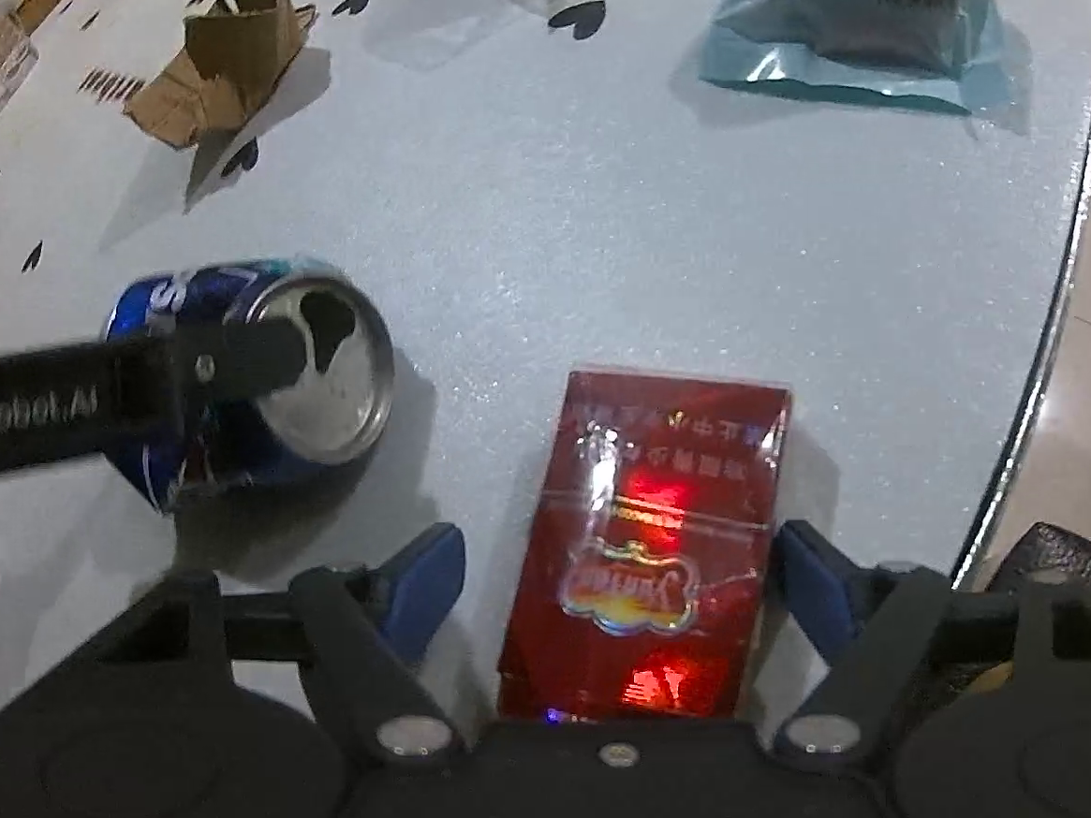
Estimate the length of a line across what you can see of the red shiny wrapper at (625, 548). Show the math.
Physical size ≈ 4.6 cm
Endpoints: (531, 534), (764, 570)
Size in the image = √((764 - 531)² + (570 - 534)²) = 236 px
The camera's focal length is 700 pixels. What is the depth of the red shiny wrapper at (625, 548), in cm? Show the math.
Depth = focal length × physical size / size in the image = 700 × 4.6 / 236 = 13.6 cm
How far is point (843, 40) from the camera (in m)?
0.211
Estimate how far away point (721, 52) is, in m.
0.228
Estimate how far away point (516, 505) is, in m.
0.184
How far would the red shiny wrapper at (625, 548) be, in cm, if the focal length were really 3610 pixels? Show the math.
Depth = focal length × physical size / size in the image = 3610 × 4.6 / 236 = 70.4 cm
